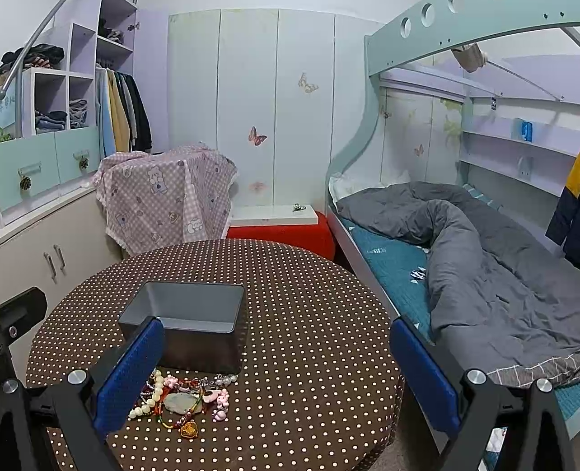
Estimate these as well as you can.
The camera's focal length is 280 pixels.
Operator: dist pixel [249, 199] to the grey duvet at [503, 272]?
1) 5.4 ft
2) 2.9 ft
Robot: 1
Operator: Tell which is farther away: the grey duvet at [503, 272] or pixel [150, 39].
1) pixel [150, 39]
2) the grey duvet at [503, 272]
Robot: 1
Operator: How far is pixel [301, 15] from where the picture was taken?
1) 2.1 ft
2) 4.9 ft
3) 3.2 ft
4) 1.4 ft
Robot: 2
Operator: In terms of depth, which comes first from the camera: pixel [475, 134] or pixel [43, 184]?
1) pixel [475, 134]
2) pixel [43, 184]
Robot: 2
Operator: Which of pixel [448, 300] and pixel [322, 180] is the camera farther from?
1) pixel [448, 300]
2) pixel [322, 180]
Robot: 2
